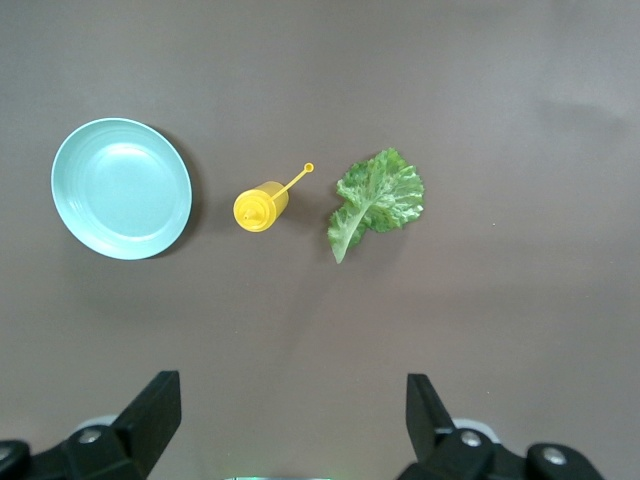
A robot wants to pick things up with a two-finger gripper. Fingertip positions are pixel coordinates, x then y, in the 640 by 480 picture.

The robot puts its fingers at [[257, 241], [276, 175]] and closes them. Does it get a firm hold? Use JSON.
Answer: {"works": true}

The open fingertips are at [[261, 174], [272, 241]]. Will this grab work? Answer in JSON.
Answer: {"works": true}

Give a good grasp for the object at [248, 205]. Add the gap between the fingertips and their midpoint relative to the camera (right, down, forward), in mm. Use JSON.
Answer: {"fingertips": [[259, 179], [269, 236]], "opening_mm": 66, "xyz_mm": [-65, -38, 442]}

